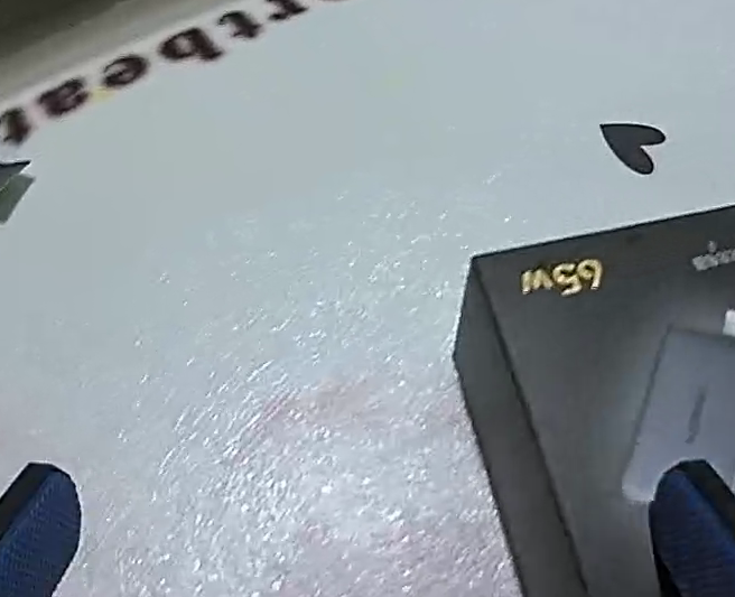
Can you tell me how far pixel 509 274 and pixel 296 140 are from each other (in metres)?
0.11

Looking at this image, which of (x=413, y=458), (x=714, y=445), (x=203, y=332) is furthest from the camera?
(x=203, y=332)

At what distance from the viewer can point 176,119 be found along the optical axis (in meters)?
0.23

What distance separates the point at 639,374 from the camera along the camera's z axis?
0.422ft

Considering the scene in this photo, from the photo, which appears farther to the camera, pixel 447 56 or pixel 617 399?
pixel 447 56

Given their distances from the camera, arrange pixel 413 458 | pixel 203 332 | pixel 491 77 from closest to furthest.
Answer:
pixel 413 458
pixel 203 332
pixel 491 77

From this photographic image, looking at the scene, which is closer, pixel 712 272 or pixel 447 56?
pixel 712 272

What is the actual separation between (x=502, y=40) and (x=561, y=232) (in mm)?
96

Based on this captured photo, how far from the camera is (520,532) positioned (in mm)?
143

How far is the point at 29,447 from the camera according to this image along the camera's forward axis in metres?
0.17

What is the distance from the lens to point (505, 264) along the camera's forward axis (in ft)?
0.47

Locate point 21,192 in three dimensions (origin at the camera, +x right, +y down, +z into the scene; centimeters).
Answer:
(-12.0, -3.6, 21.5)

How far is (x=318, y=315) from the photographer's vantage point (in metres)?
0.19

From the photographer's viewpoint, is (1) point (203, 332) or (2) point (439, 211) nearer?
(1) point (203, 332)

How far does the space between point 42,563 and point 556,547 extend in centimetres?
9.2

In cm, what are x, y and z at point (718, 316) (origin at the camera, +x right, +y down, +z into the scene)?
(7.5, 0.4, 13.4)

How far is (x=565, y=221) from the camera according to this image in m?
0.20

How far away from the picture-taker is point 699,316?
134 millimetres

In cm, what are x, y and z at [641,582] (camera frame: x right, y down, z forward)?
(4.9, 5.2, 11.0)

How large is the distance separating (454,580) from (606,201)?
12.6 cm

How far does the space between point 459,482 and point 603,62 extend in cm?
17.4

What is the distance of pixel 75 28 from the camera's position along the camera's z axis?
267 millimetres
